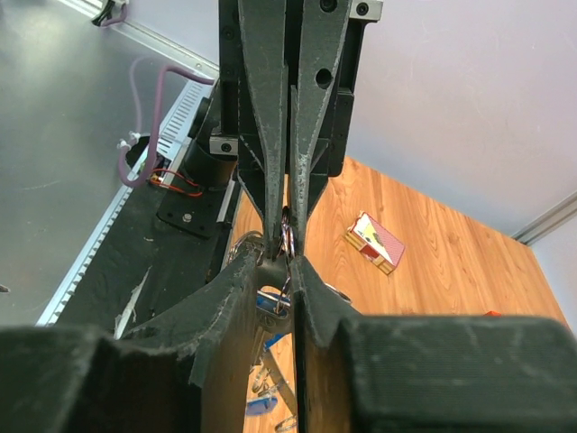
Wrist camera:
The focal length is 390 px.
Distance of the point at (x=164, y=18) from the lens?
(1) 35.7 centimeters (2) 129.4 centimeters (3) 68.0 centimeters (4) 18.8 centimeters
3
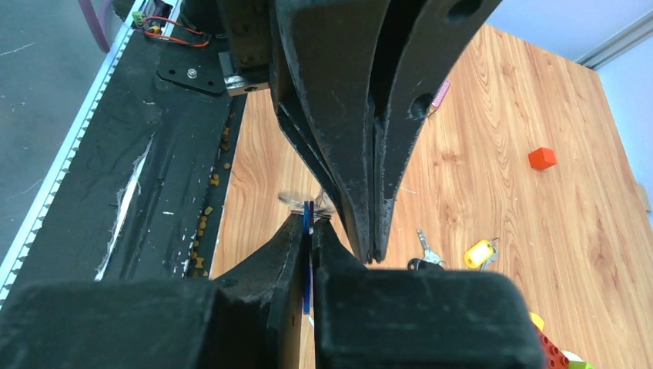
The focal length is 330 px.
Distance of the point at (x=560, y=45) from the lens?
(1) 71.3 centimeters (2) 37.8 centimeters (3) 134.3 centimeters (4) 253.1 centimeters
1
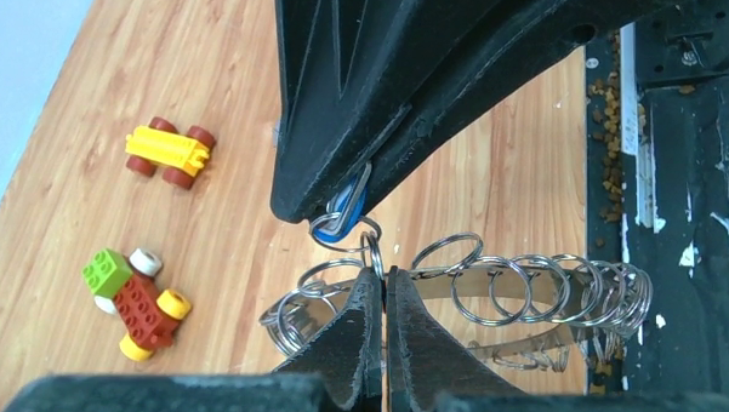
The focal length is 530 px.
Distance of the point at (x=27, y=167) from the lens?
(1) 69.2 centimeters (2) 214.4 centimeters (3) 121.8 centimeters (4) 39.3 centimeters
1
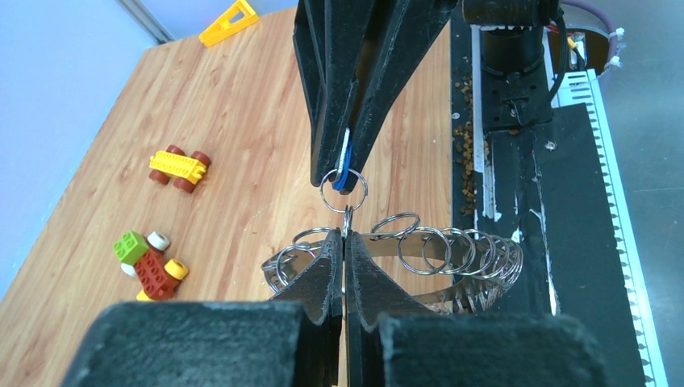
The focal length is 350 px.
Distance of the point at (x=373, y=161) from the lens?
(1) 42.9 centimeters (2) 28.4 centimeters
1
